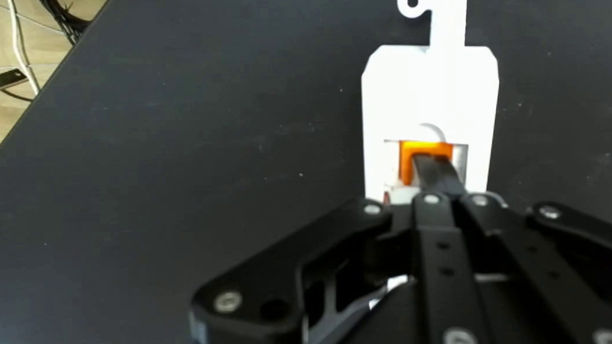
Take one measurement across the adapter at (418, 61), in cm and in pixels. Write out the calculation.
True span ~ 4.9 cm
Edges: (367, 63), (496, 58)
Apparent span = sqrt((496 - 367)**2 + (63 - 58)**2) = 129 px
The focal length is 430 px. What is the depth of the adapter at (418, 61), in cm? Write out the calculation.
Distance from the camera = focal length * true span / apparent span = 430 * 4.9 / 129 = 16.3 cm
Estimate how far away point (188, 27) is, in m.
0.209
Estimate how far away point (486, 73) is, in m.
0.155
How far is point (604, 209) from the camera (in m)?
0.207
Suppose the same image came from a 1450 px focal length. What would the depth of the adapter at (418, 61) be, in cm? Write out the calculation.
Distance from the camera = focal length * true span / apparent span = 1450 * 4.9 / 129 = 55.1 cm
